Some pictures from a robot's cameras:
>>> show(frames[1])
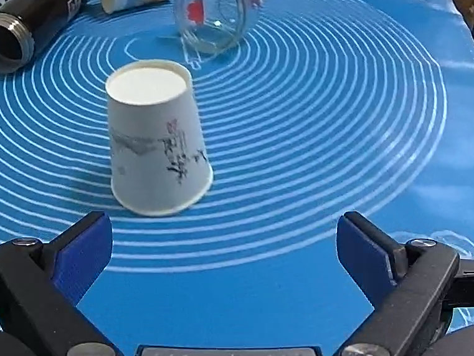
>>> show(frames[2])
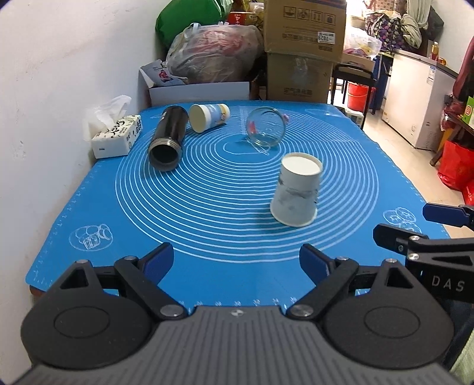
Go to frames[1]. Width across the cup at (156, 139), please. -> Approx. 5.7 centimeters.
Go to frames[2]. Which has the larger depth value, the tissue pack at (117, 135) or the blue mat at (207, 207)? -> The tissue pack.
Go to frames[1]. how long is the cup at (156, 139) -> Approx. 9.9 centimeters.
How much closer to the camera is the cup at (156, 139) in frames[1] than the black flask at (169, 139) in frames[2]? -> 10.1 centimeters.
